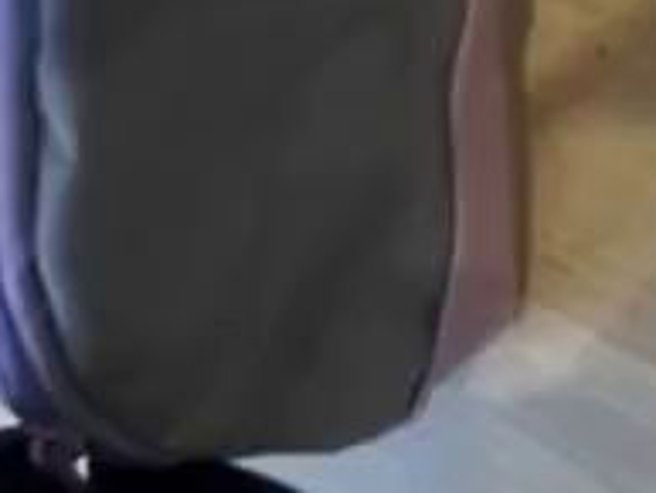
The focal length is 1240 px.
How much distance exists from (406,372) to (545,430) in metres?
0.034

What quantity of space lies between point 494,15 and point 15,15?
8.4 cm

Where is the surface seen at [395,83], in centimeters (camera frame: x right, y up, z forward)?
(1.0, 2.6, 21.2)

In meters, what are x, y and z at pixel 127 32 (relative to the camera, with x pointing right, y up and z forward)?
(-0.028, 0.030, 0.176)

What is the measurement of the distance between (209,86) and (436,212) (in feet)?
0.177

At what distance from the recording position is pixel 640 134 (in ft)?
0.747

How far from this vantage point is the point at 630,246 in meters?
0.230

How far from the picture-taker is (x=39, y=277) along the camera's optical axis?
0.550 feet

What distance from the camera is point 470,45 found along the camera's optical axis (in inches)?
8.90

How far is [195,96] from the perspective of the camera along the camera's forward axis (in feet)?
0.603

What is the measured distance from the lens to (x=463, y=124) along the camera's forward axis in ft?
0.742

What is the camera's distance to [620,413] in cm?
23.4

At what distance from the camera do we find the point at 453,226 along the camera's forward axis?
8.88 inches

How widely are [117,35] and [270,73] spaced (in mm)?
27

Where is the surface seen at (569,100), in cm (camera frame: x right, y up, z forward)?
(4.0, 2.5, 23.1)

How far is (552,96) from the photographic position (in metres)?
0.231
